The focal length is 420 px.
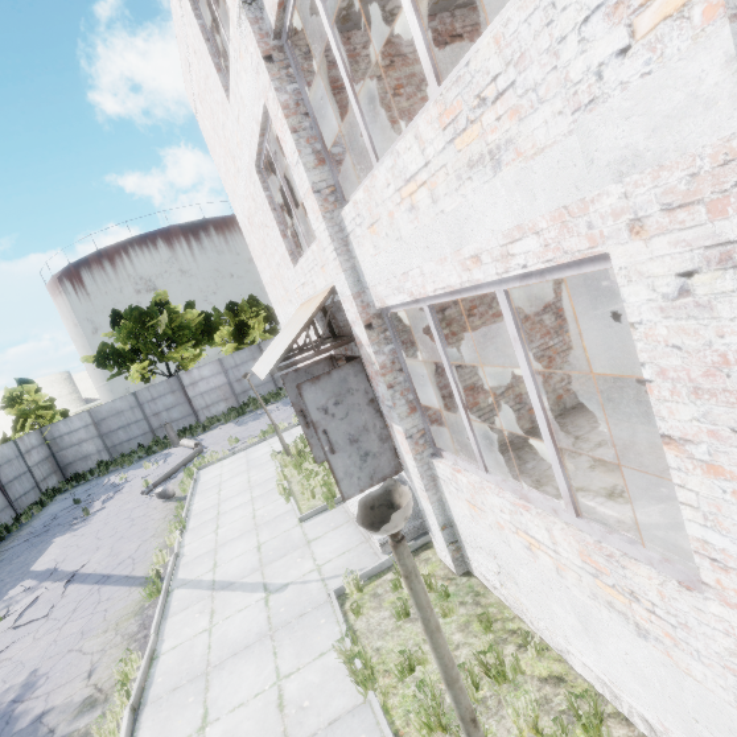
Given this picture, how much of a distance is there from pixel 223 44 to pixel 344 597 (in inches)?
504

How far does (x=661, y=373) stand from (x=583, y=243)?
2.58 ft

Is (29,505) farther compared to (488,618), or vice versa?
(29,505)

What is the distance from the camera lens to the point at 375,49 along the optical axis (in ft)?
20.1

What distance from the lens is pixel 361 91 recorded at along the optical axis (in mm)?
6082

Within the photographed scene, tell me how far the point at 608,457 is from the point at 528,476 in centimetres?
103

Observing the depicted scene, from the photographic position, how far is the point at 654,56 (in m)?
1.46

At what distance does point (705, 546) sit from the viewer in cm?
210

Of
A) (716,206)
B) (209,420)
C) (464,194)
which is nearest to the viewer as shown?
(716,206)

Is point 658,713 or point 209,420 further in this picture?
point 209,420

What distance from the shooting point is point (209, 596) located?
8.20 m

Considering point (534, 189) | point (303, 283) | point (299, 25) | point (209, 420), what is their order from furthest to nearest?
point (209, 420) → point (303, 283) → point (299, 25) → point (534, 189)

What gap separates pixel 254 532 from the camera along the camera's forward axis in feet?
33.2

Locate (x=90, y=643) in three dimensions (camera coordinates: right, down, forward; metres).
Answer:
(-5.33, 5.27, 8.10)

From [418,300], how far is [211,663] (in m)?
6.23

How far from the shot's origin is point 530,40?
6.80ft

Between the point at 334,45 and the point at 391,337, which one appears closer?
the point at 334,45

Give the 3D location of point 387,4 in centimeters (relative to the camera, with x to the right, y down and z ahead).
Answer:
(26, -501, 574)

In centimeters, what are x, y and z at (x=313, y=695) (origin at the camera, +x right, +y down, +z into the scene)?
(-68, 402, 526)

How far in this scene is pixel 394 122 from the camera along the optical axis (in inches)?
247

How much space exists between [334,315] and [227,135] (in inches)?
234

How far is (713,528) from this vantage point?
2.02m

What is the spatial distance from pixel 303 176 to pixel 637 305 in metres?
4.66
